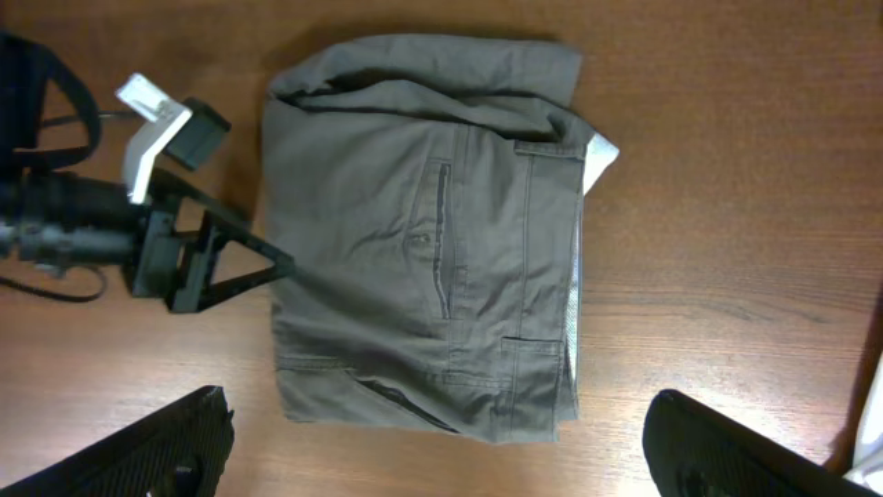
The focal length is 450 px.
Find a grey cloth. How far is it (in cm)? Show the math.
Pixel: (424, 137)
Opposite edges: (410, 429), (434, 36)
Span in the image = sqrt((434 - 410)^2 + (429 - 36)^2) = 394 px
Physical span: about 33.3 cm
Depth = focal length * physical span / span in the image = 450 * 33.3 / 394 = 38.0 cm
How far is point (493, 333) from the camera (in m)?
0.376
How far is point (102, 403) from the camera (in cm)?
46.8
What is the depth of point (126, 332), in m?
0.453
